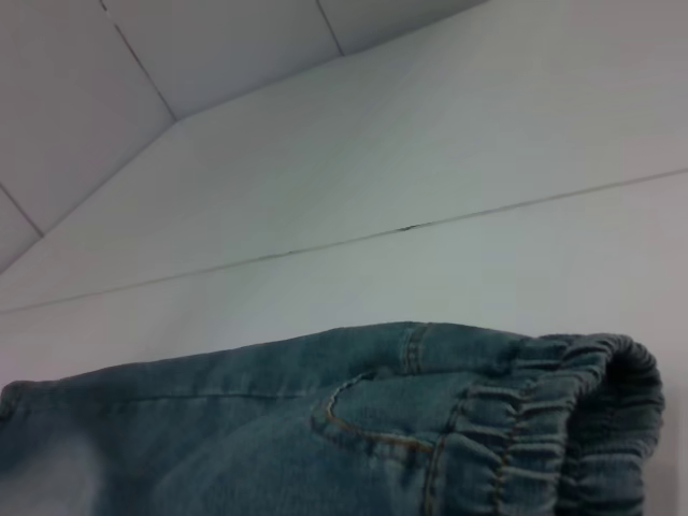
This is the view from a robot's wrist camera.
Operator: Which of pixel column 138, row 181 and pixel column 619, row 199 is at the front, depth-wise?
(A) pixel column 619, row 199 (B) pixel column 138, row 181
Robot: (A)
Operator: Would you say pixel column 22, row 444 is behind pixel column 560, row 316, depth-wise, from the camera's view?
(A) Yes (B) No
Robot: (A)
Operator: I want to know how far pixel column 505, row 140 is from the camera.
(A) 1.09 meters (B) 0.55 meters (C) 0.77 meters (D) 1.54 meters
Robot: (B)
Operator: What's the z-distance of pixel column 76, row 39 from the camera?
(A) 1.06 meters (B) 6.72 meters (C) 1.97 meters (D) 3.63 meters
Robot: (A)
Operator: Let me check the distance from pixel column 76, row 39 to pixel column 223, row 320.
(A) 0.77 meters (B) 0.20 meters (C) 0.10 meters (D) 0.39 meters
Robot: (A)
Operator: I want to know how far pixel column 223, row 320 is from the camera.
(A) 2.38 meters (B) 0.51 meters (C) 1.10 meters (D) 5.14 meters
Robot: (B)
